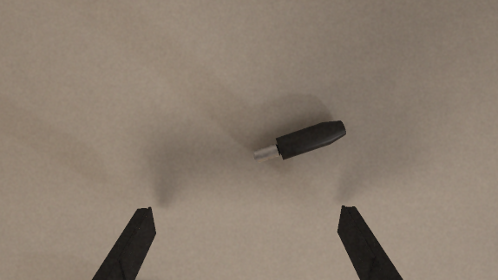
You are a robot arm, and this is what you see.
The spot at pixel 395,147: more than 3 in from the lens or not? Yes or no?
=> Yes.
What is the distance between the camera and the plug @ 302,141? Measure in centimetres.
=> Approximately 9.6 cm.
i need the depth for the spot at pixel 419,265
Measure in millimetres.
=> Approximately 136 mm.
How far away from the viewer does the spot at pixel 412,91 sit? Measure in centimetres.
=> Approximately 10.0 cm.
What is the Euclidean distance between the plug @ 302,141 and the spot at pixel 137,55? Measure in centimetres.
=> Approximately 7.1 cm.
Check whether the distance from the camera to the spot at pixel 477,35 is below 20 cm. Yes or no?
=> Yes.
